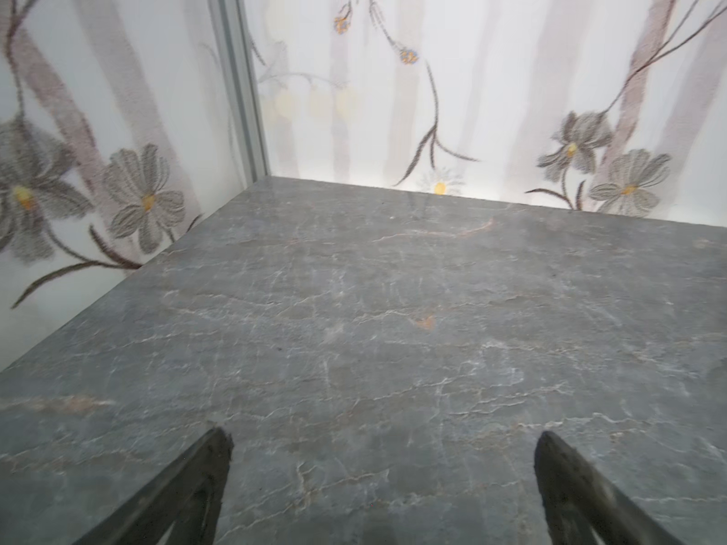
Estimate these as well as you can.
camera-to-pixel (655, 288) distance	27.9 cm
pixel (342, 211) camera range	39.7 cm
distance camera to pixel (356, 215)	39.1 cm
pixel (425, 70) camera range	41.5 cm
